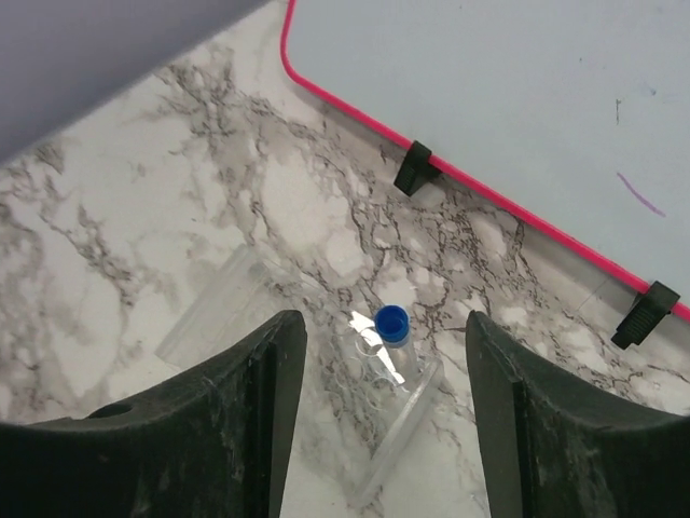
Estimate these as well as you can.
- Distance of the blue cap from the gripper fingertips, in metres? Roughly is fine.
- 0.03 metres
